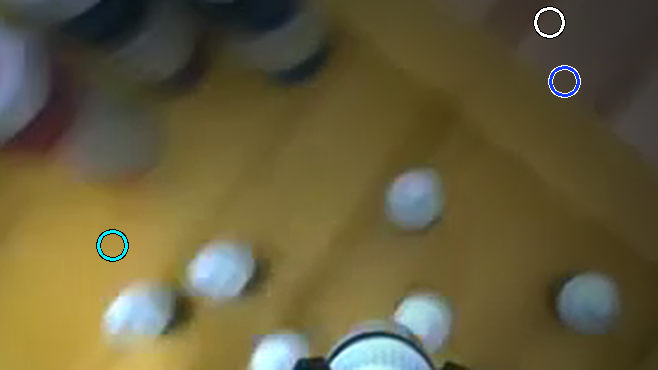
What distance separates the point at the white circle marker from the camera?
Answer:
28.0 cm.
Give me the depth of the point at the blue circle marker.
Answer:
27.7 cm.
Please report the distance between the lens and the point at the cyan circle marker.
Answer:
29.2 cm.
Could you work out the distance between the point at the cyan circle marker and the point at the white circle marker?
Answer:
18.0 cm.
